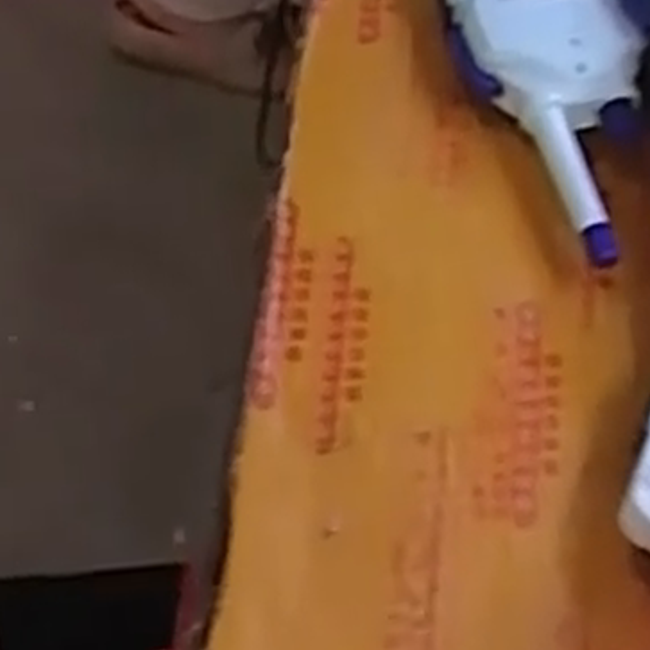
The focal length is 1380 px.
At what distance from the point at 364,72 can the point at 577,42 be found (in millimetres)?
82

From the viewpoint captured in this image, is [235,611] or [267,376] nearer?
[235,611]

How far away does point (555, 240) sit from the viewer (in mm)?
479

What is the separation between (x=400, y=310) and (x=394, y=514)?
7.3 centimetres

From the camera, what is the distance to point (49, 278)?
127.4cm

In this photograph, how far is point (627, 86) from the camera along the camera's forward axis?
489 millimetres

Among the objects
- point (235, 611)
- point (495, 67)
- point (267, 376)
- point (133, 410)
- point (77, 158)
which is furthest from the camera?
point (77, 158)

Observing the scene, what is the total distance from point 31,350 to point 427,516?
2.817 ft

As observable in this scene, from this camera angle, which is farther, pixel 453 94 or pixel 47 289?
pixel 47 289

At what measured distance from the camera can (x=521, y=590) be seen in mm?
409

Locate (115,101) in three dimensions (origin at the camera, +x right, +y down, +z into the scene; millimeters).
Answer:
(-219, -234, 1427)

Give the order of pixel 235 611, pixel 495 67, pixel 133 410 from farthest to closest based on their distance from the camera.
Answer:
pixel 133 410
pixel 495 67
pixel 235 611

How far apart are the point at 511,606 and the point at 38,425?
2.776 ft

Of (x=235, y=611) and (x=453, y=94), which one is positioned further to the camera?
(x=453, y=94)

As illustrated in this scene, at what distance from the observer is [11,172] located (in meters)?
1.342

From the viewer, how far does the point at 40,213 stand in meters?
1.306

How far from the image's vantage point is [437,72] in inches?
20.35

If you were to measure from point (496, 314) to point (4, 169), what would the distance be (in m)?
0.972

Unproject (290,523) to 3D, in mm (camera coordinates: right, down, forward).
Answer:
(-10, 58, 413)

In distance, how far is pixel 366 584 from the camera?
40.7cm

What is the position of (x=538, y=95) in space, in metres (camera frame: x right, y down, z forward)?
(0.074, -0.080, 0.478)

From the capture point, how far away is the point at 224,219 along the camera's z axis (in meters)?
1.282

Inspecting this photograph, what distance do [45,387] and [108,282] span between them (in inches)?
4.65
